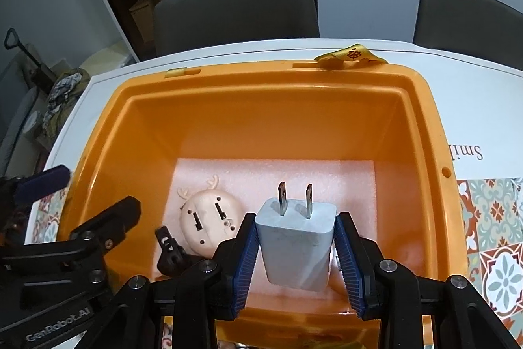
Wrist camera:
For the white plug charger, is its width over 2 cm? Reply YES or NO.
YES
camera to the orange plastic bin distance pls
15.1 cm
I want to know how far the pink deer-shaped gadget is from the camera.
22.5 cm
